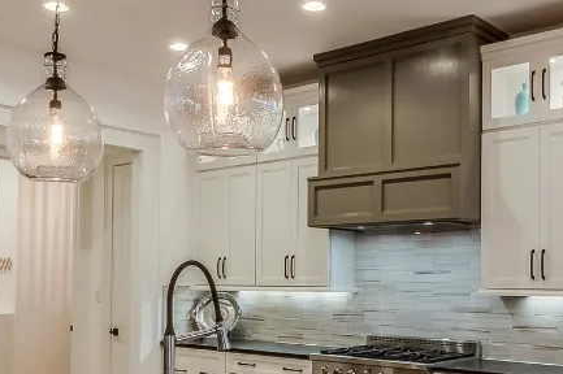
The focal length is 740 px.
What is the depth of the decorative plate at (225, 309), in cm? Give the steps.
Edge pixels: (188, 311), (240, 312)
Physical span ~ 38.2 cm
Apparent span = sqrt((240 - 188)**2 + (312 - 311)**2) = 52 px
Depth = focal length * physical span / apparent span = 740 * 38.2 / 52 = 543.6 cm
